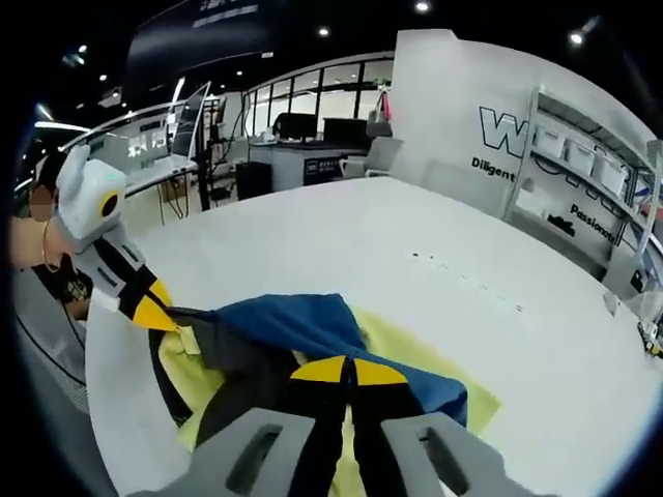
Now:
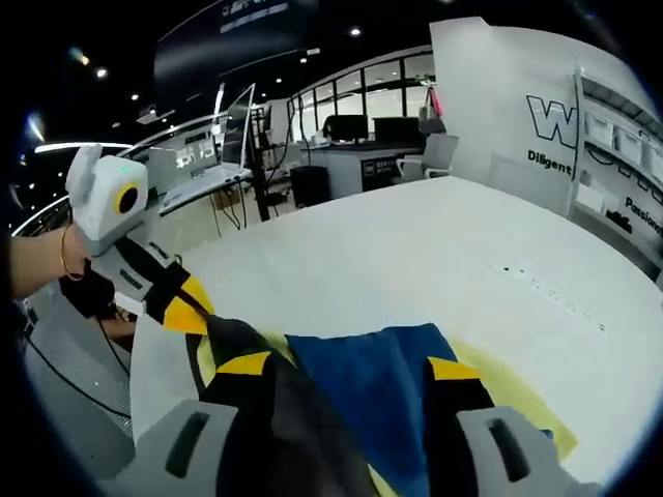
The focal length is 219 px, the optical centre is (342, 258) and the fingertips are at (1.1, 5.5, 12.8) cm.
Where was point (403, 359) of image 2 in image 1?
[312, 324]
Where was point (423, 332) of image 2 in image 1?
[329, 301]
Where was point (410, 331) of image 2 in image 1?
[319, 300]
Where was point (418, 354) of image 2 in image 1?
[325, 320]
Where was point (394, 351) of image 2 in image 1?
[304, 317]
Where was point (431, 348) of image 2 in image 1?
[336, 315]
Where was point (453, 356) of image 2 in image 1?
[354, 323]
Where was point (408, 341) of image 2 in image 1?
[317, 308]
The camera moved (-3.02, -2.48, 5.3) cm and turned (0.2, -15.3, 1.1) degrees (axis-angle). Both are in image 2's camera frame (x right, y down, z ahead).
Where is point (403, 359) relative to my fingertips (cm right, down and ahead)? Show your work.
In image 1: (312, 324)
Lens distortion: too large to triangulate
Depth by eye ≈ 16.1 cm
Right of the camera ≈ 5.0 cm
Down from the camera ≈ 8.3 cm
Offset = (right, down, depth) - fingertips = (5.0, 8.3, 16.1) - (1.1, 5.5, 12.8) = (3.9, 2.8, 3.3) cm
Between the fingers? no
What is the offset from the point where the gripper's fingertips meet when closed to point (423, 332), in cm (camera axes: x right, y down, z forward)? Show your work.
In image 1: (329, 301)
Lens distortion: too large to triangulate
Depth by eye ≈ 19.0 cm
Right of the camera ≈ 7.7 cm
Down from the camera ≈ 7.1 cm
Offset = (right, down, depth) - fingertips = (7.7, 7.1, 19.0) - (1.1, 5.5, 12.8) = (6.6, 1.6, 6.2) cm
Between the fingers? no
